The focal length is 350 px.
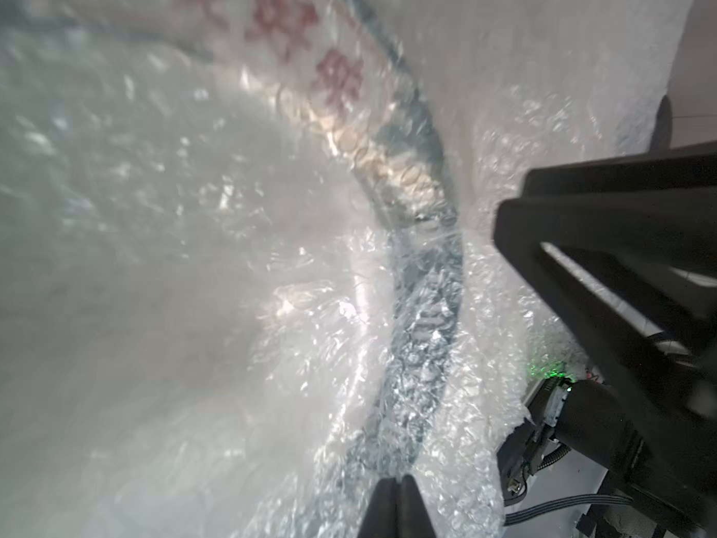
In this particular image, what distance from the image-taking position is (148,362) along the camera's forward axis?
9.8 centimetres

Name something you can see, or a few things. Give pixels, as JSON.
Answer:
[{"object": "green-rimmed plate", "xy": [425, 288]}]

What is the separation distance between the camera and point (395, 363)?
147 millimetres

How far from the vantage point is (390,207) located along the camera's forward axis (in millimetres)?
125

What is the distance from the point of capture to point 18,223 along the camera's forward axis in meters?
0.077

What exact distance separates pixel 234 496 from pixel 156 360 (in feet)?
0.185

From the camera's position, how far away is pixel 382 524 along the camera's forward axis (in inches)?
2.79

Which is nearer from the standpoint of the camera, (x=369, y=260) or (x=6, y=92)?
(x=6, y=92)

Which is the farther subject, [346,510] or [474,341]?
[474,341]

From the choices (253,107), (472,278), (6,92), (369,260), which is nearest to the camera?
(6,92)

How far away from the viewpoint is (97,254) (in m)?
0.086

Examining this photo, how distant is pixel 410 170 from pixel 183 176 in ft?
0.234

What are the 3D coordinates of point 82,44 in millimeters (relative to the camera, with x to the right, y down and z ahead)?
(-52, -40, 75)

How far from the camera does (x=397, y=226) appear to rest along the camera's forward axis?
0.423ft

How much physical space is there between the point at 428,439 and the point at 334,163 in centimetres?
12.6

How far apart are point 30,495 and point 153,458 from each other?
0.078 feet

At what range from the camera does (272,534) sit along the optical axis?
131 mm

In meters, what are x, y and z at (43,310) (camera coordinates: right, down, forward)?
(-0.066, 0.008, 0.083)
